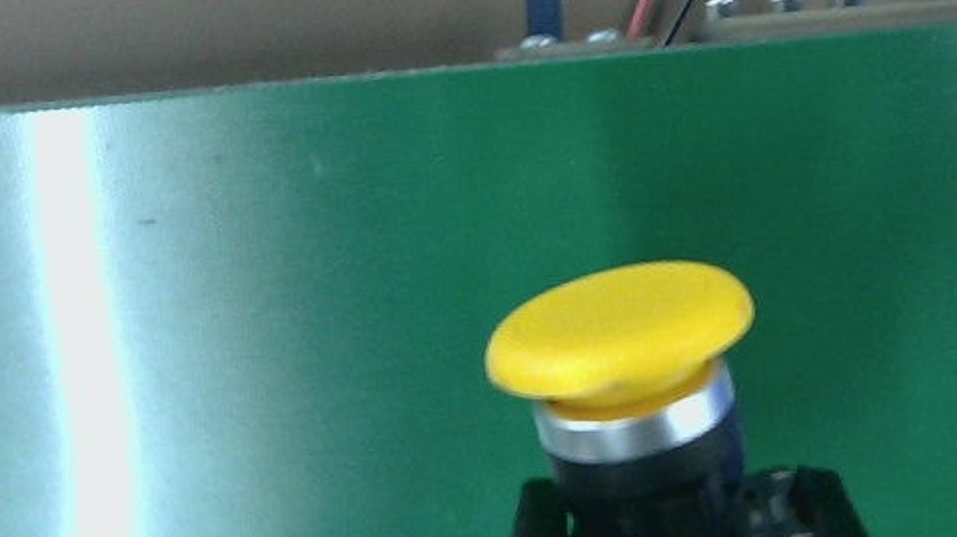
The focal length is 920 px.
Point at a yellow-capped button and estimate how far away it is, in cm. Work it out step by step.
Pixel: (612, 344)
Endpoints: (496, 384), (750, 300)
Span in the image = √((750 − 496)² + (384 − 300)²) = 268 px
True span ≈ 4.2 cm
Distance from the camera = focal length × true span / span in the image = 920 × 4.2 / 268 = 14.4 cm
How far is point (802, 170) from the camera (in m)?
0.21
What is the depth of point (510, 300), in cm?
20.3
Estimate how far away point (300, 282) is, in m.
0.20
